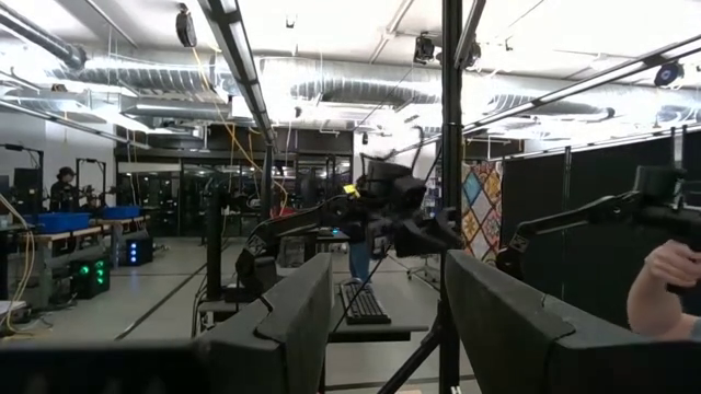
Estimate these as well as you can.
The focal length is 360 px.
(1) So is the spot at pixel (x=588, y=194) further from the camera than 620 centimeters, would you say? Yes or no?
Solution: no
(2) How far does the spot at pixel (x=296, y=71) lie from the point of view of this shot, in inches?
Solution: roughly 162.4 inches
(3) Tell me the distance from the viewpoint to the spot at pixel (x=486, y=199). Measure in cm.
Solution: roughly 385.0 centimeters
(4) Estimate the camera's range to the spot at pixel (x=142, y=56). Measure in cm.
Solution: roughly 383.5 centimeters
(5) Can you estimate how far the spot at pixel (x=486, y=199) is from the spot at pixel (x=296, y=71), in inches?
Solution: roughly 102.6 inches
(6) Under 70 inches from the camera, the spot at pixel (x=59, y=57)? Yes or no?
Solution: no
